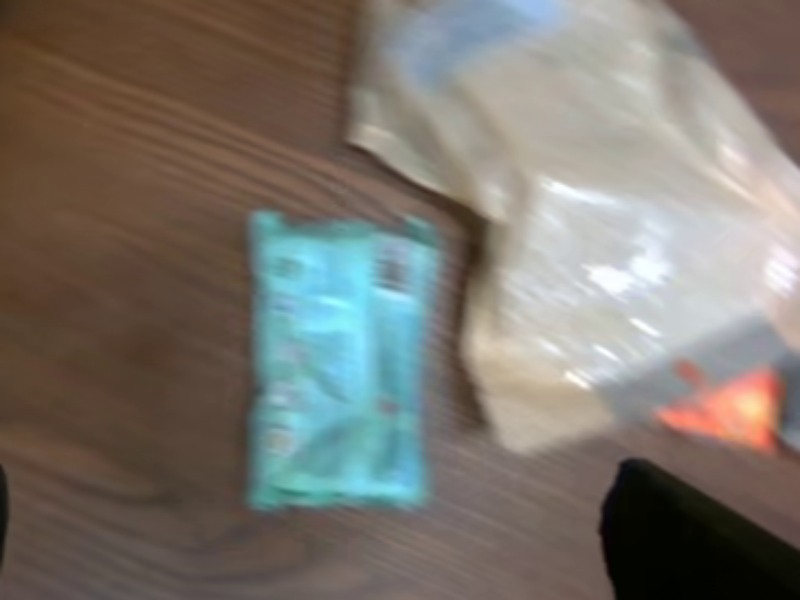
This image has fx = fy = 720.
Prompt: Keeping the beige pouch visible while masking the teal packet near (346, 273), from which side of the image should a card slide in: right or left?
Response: left

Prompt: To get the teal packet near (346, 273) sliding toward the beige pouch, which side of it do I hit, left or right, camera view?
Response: left

